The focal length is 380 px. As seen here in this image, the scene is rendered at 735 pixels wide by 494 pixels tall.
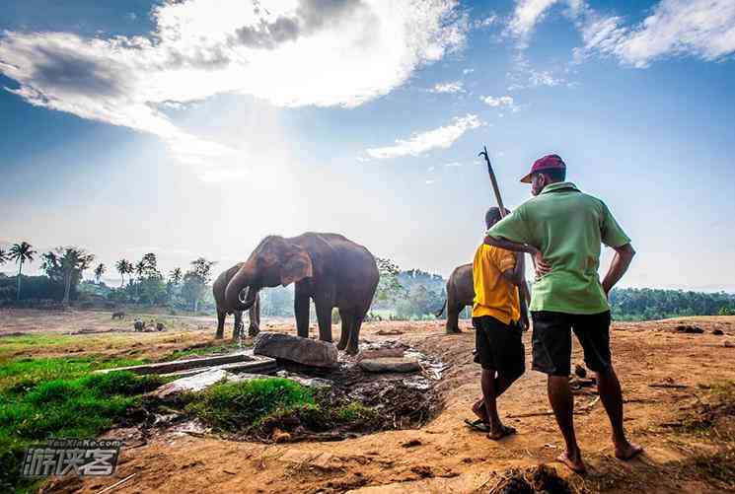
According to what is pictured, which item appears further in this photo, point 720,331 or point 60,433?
point 720,331

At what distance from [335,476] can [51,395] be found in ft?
14.1

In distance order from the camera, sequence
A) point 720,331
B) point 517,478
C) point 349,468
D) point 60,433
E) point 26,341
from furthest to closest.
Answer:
1. point 26,341
2. point 720,331
3. point 60,433
4. point 349,468
5. point 517,478

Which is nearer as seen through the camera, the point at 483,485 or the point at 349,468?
the point at 483,485

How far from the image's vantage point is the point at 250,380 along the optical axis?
555cm

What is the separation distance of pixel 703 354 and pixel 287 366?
7.39m

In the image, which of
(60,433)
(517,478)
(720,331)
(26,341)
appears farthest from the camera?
(26,341)

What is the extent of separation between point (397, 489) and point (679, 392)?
146 inches

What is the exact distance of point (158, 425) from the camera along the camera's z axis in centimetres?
437

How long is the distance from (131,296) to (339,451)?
68009mm

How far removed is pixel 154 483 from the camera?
3.06 m

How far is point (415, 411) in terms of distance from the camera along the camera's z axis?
5.22 m

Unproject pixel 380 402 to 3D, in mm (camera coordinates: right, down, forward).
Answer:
(190, 2304, 5609)

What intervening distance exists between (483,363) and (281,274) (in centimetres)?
630

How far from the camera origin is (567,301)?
284cm

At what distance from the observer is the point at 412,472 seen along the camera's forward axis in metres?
2.87

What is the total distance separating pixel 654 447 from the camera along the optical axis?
119 inches

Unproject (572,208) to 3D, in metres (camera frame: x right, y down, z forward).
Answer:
(1.61, -0.30, 2.98)

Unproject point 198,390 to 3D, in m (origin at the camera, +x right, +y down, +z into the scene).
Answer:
(-2.32, 1.98, 5.21)

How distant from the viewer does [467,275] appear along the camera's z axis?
13773mm

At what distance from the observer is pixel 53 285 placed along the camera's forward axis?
5088 cm

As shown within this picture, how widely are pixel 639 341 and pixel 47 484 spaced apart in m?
10.4

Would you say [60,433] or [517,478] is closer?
[517,478]
